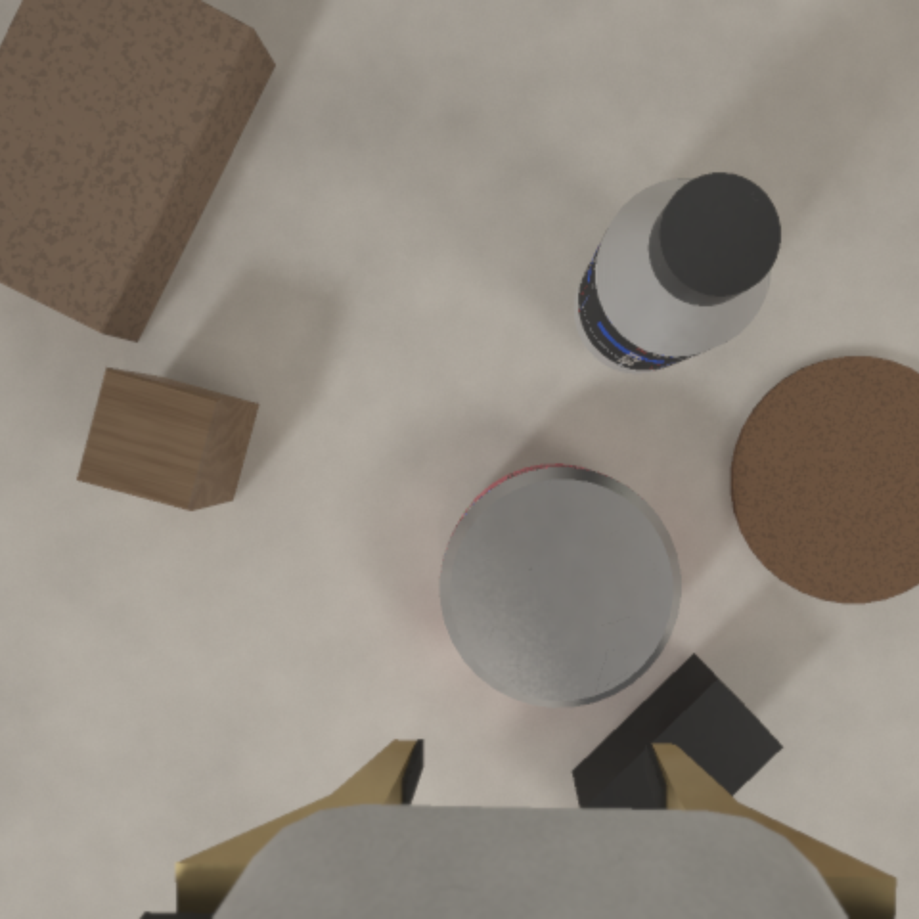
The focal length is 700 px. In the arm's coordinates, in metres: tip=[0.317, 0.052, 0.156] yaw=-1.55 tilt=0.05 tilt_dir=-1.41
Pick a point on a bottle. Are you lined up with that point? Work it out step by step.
Bottle: pixel (678, 272)
Spot straight below the gripper: (520, 631)
Gap right in the picture ≈ 0.035 m
Gap up in the picture ≈ 0.107 m
Picture right, in the arm's axes = (cos(yaw), sin(yaw)) = (cos(-1.55), sin(-1.55)) = (0.021, -1.000)
Picture up, in the arm's axes = (-sin(yaw), cos(yaw)) = (1.000, 0.021)
Move = gap right × picture right + gap up × picture up = 0.035 × (0.021, -1.000) + 0.107 × (1.000, 0.021) = (0.108, -0.033) m
Target = tip + move = (0.317, 0.052) + (0.108, -0.033) = (0.425, 0.019) m
Distance to move = √(0.108² + (-0.033)²) = 0.113 m
Lined up (within 0.02 m)? 0.113 ≥ 0.02, so no
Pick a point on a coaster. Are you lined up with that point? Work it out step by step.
Coaster: pixel (854, 479)
Spot straight below the gripper: (520, 631)
Gap right in the picture ≈ 0.131 m
Gap up in the picture ≈ 0.052 m
Picture right, in the arm's axes = (cos(yaw), sin(yaw)) = (cos(-1.55), sin(-1.55)) = (0.021, -1.000)
Picture up, in the arm's axes = (-sin(yaw), cos(yaw)) = (1.000, 0.021)
Move = gap right × picture right + gap up × picture up = 0.131 × (0.021, -1.000) + 0.052 × (1.000, 0.021) = (0.055, -0.130) m
Target = tip + move = (0.317, 0.052) + (0.055, -0.130) = (0.372, -0.078) m
Distance to move = √(0.055² + (-0.130)²) = 0.141 m
Lined up (within 0.02 m)? 0.141 ≥ 0.02, so no
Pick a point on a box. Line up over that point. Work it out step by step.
Box: pixel (96, 152)
Spot straight below the gripper: (520, 631)
Gap right in the picture ≈ -0.147 m
Gap up in the picture ≈ 0.162 m
Picture right, in the arm's axes = (cos(yaw), sin(yaw)) = (cos(-1.55), sin(-1.55)) = (0.021, -1.000)
Picture up, in the arm's axes = (-sin(yaw), cos(yaw)) = (1.000, 0.021)
Move = gap right × picture right + gap up × picture up = -0.147 × (0.021, -1.000) + 0.162 × (1.000, 0.021) = (0.159, 0.150) m
Target = tip + move = (0.317, 0.052) + (0.159, 0.150) = (0.476, 0.202) m
Distance to move = √(0.159² + 0.150²) = 0.219 m
Lined up before the move (within 0.02 m)? 0.219 ≥ 0.02, so no
